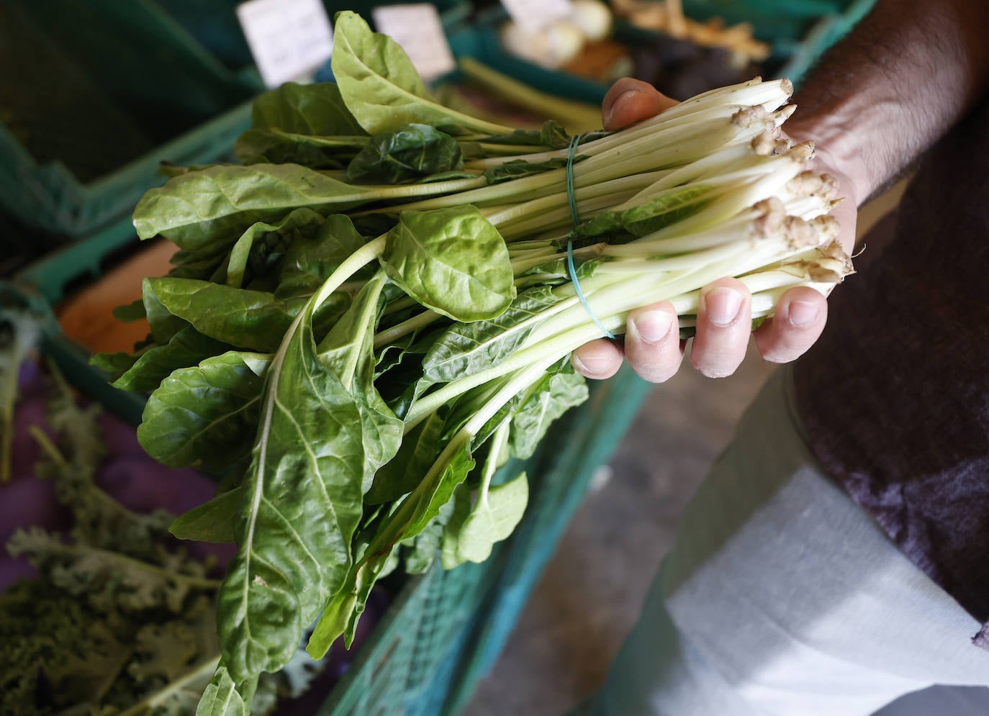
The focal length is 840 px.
What's the spatial distance between the green chard leaf @ x=292, y=509 and the rubber band around stems @ x=571, y=242 in m? Tell me briefly. That's roughly 0.150 m.
Please give distance of pixel x=689, y=126 from pixel x=940, y=427. I need it in m. Tell me briefly. They're about 0.179 m apart.
Let me know how far beyond the green chard leaf @ x=292, y=509 the rubber band around stems @ x=571, y=242 sits along the viewing direction. I need it in m. Tell me briefly. It's 0.049 m deeper.
Tell me how far it is between pixel x=953, y=534 and pixel x=232, y=210. I need it in m. Tell me briefly. Roughly 0.343 m.
is the camera less than 0.2 m away from pixel x=953, y=534 no
Quick one: depth of pixel x=940, y=427 in m? Tell me briefly. Pixel x=940, y=427 sits about 0.378 m away.
Pixel x=232, y=210 is how far from the camera in m? Tell me briefly. That's 0.330 m.
From the camera, how far is pixel x=689, y=126 in m? Tell me briefly. Its depth is about 0.342 m.
